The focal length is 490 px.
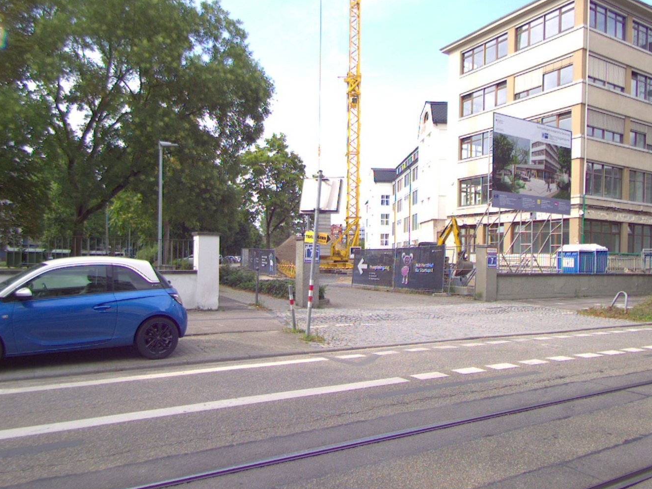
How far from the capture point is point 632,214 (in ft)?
132

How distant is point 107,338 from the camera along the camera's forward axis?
684 centimetres

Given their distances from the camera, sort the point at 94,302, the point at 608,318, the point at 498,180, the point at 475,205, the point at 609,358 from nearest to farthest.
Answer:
the point at 94,302 < the point at 609,358 < the point at 608,318 < the point at 498,180 < the point at 475,205

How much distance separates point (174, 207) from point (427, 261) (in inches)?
511

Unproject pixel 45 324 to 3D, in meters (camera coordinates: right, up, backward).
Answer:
(-3.77, -1.03, -6.37)

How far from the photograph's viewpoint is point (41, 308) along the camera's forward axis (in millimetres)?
6357

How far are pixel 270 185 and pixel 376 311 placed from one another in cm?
2947

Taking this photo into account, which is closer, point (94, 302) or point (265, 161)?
point (94, 302)

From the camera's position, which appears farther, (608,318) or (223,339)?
(608,318)

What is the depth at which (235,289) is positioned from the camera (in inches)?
674

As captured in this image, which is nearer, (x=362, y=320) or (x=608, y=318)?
(x=362, y=320)

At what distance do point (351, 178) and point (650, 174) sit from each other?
84.5 feet

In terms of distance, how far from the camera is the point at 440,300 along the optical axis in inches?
646

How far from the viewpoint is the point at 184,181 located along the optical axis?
56.8ft

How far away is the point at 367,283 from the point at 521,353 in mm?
16971

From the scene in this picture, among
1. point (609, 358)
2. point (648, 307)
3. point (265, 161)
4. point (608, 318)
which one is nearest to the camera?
point (609, 358)

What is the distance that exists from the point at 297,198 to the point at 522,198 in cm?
1316

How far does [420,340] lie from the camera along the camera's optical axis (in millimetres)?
9459

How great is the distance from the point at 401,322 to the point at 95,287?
23.3 ft

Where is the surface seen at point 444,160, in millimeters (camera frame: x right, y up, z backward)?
(11364, 7739, -47499)

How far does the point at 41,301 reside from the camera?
252 inches

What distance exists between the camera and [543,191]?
20617 mm

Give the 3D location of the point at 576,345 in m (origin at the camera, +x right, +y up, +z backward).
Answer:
(4.50, -1.75, -8.89)
